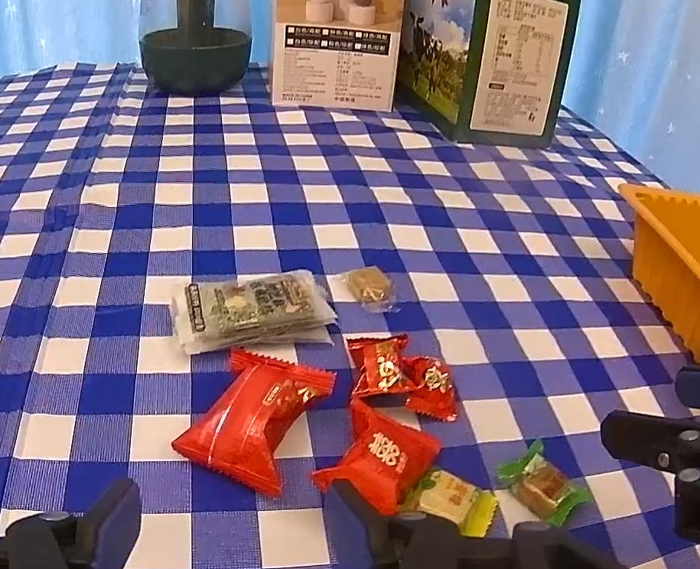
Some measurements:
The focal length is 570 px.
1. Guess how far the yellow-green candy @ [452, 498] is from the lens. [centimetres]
23.3
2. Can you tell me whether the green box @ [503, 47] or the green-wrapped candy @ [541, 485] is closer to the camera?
green-wrapped candy
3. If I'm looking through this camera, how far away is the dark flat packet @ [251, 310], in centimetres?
29.5
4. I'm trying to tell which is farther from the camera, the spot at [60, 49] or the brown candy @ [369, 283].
spot at [60, 49]
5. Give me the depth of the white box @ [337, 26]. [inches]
21.7
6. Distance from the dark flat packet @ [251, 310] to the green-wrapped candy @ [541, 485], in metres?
0.170
